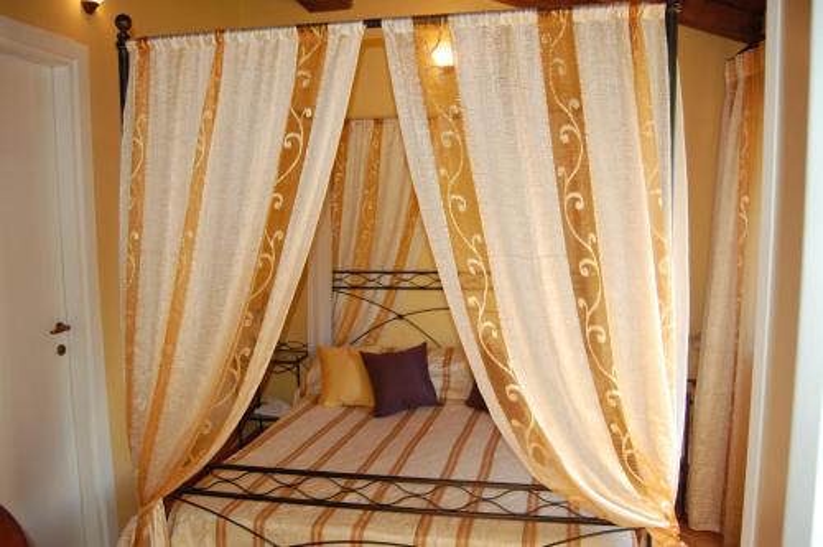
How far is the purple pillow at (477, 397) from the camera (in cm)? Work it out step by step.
Endpoints: (473, 381), (487, 412)
Physical size ≈ 17.9 cm
Size in the image = √((487 - 473)² + (412 - 381)²) = 34 px
Focal length ≈ 620 px
Depth = focal length · physical size / size in the image = 620 · 17.9 / 34 = 326.4 cm
